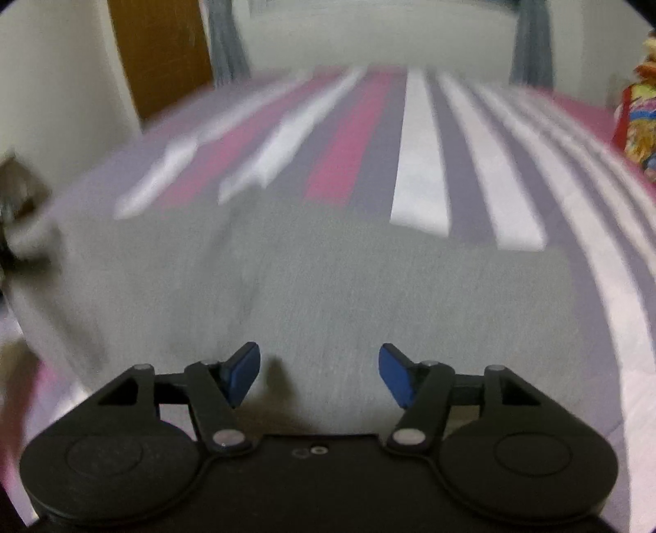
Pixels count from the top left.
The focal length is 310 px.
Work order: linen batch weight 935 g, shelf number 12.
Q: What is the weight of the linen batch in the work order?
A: The linen batch weighs 935 g.
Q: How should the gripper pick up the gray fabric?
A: Pinch an edge and lift gently
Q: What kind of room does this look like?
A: A bedroom
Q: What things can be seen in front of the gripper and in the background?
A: There is a gray cloth, striped bedding, a brown door, gray-blue curtains and a colorful packet at the right edge.
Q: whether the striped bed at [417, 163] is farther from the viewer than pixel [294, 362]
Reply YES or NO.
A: YES
